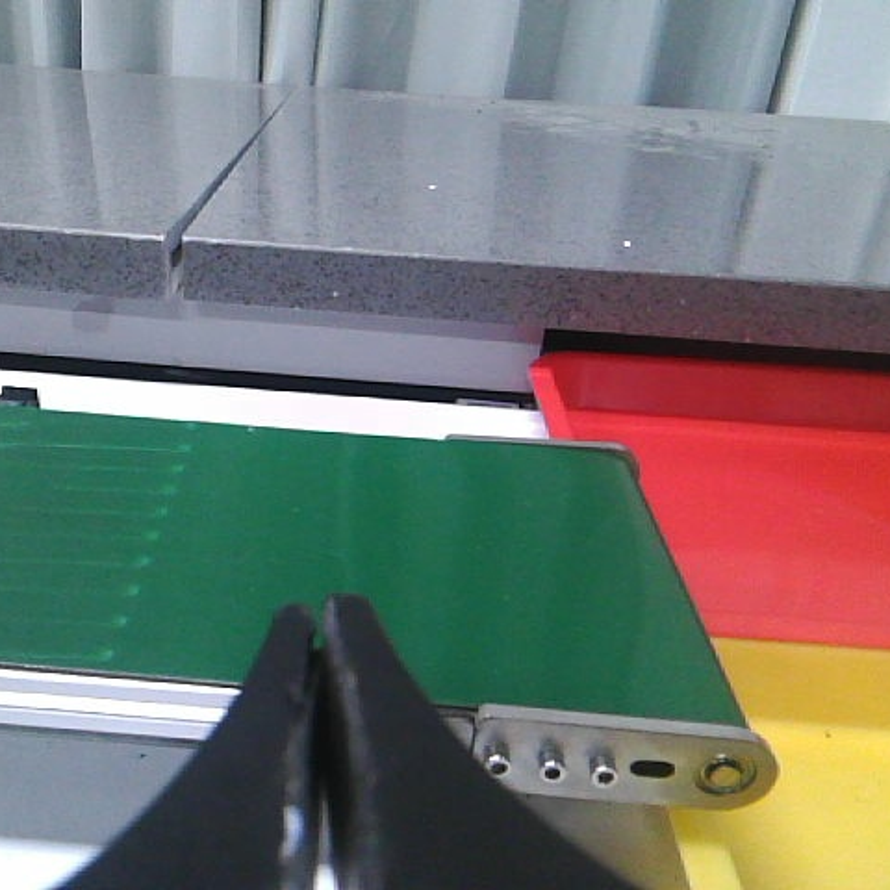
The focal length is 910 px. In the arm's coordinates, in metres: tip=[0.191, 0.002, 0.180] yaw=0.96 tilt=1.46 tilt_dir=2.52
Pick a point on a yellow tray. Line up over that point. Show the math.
Yellow tray: at (831, 709)
Where the gripper would land: below the image
Offset right in the image ≈ 0.193 m
Offset up in the image ≈ 0.168 m
Image right, in the arm's axes = (cos(yaw), sin(yaw)) = (cos(0.96), sin(0.96)) = (0.574, 0.819)
Image up, in the arm's axes = (-sin(yaw), cos(yaw)) = (-0.819, 0.574)
Move = offset right × image right + offset up × image up = 0.193 × (0.574, 0.819) + 0.168 × (-0.819, 0.574) = (-0.027, 0.254) m
New position = tip + move = (0.191, 0.002) + (-0.027, 0.254) = (0.164, 0.256) m
Distance to move = √((-0.027)² + 0.254²) = 0.255 m
Already lined up (within 0.02 m)? 0.255 ≥ 0.02, so no
